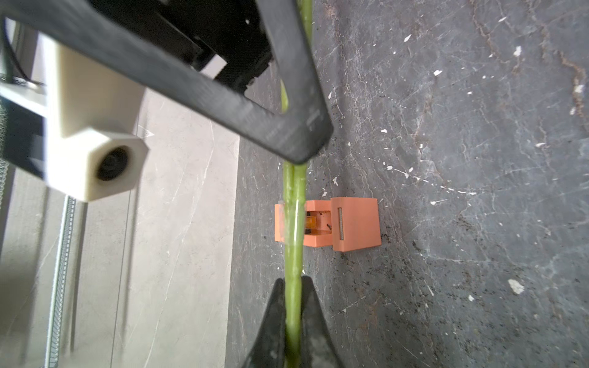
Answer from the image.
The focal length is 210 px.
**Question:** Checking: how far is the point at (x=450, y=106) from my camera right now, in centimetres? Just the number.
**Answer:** 16.7

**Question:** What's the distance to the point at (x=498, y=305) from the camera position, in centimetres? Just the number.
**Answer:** 13.6

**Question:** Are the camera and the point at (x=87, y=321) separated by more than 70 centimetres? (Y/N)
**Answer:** N

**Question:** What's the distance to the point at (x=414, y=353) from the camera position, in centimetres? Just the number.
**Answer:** 17.4

